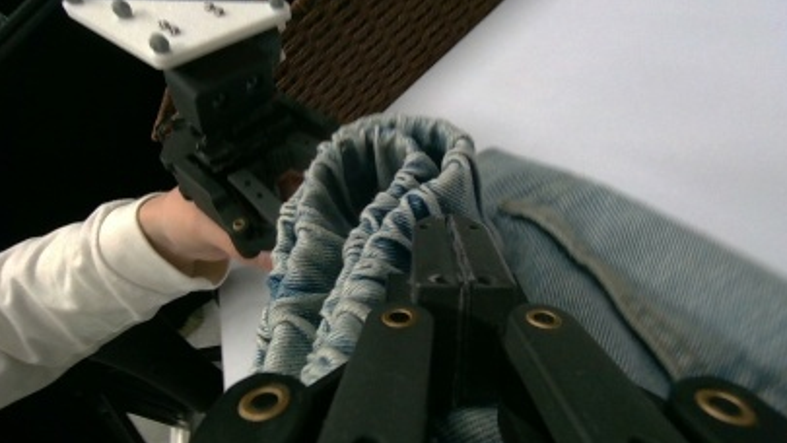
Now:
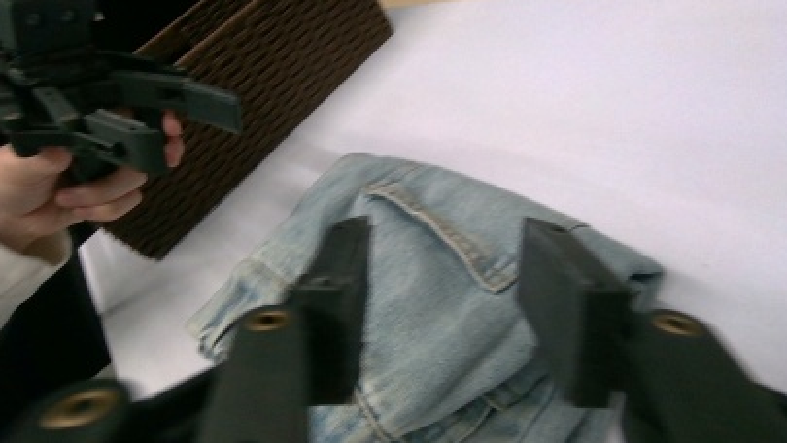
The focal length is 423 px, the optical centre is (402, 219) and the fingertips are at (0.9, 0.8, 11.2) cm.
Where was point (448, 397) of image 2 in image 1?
out of view
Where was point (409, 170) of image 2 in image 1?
[564, 188]
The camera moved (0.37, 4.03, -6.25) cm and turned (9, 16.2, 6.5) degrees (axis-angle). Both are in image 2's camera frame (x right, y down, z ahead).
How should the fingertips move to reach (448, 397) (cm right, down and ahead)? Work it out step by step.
Match in image 1: out of view, so can't triangulate
Depth ~ 15.6 cm
Right of the camera = (x - centre x) * depth / focal length = (448 - 402) * 15.6 / 423 = 1.7 cm
Down from the camera = (y - centre y) * depth / focal length = (397 - 219) * 15.6 / 423 = 6.6 cm
From the fingertips = (right, down, depth) - fingertips = (1.7, 6.6, 15.6) - (0.9, 0.8, 11.2) = (0.8, 5.8, 4.4) cm
Would closing now pinch that exact spot? no
